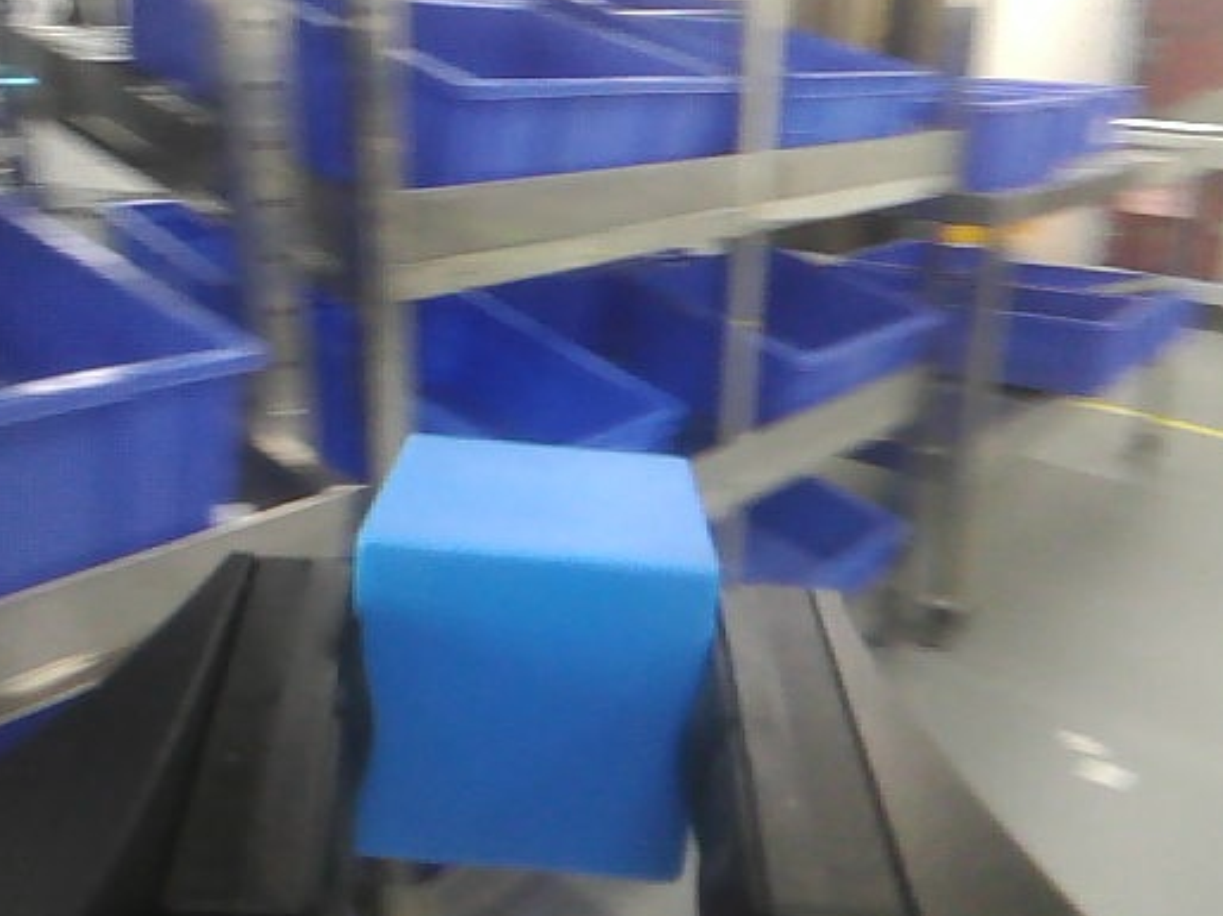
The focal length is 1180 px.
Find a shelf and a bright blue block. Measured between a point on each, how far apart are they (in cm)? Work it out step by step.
Shelf: pixel (557, 208), depth ≈ 117.4 cm
Bright blue block: pixel (534, 653), depth ≈ 10.6 cm
Offset in the image plane ≈ 22.0 cm
Depth offset = 117.4 - 10.6 = 106.8 cm
Distance = √(offset in the image plane² + depth offset²) = √(22.0² + 106.8²) = 109.0 cm
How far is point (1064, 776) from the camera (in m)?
2.153
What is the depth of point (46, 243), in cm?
99.6
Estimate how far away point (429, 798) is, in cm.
11.2
